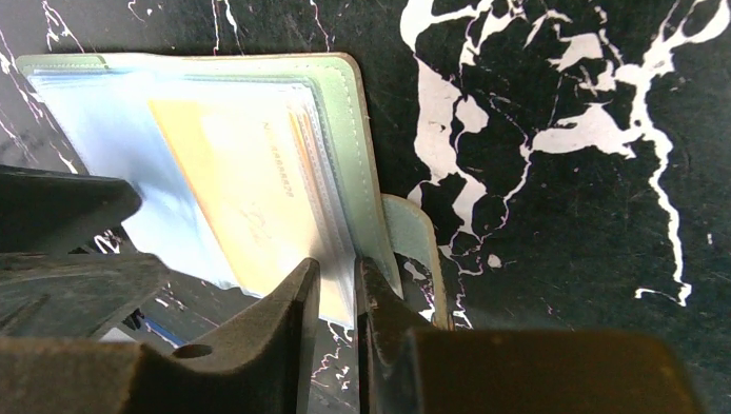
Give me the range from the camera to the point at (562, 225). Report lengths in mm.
Approximately 107 mm.
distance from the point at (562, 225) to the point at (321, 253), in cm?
7.6 cm
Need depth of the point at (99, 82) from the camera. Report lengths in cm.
16.1 cm.
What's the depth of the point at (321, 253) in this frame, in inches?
I'd say 6.0 in.
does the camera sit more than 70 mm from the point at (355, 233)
yes
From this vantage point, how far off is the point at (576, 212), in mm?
I'd say 103 mm.
